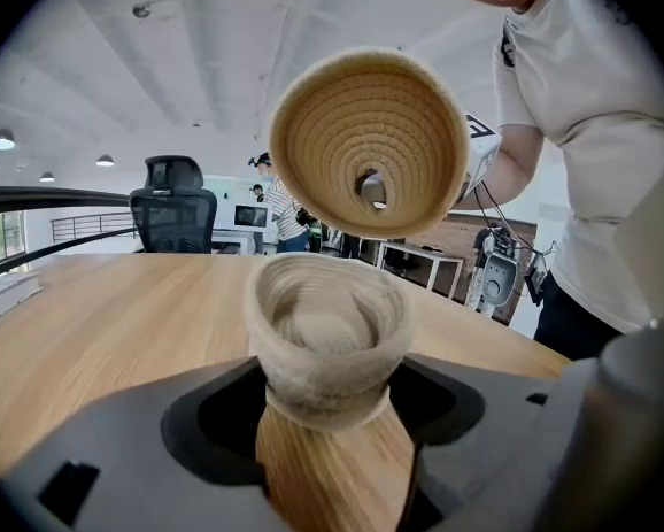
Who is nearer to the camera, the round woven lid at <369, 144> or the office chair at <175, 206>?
Looks like the round woven lid.
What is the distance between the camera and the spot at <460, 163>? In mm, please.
Looks like 98mm.
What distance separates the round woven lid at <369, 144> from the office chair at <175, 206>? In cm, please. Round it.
I'd say 95cm.
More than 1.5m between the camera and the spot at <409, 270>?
yes
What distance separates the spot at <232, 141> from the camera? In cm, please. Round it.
Roughly 414cm.
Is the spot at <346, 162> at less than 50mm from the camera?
no
